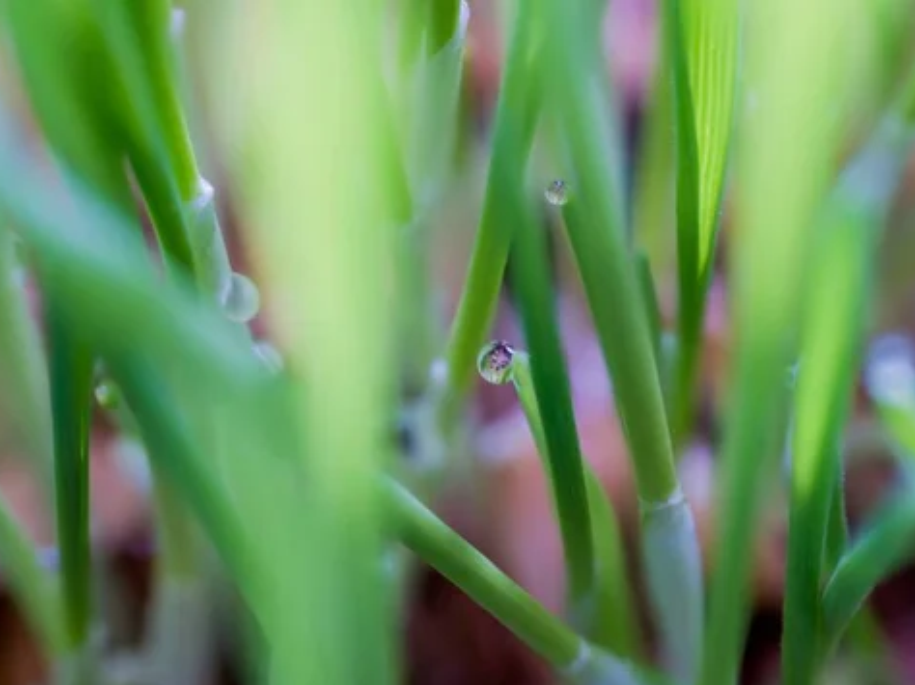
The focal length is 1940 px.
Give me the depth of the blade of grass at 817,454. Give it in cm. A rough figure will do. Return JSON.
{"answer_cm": 11}
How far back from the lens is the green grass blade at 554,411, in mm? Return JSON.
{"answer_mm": 124}
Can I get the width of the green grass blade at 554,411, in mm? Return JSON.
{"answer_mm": 2}
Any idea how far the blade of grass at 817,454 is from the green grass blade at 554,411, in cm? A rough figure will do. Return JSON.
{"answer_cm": 2}
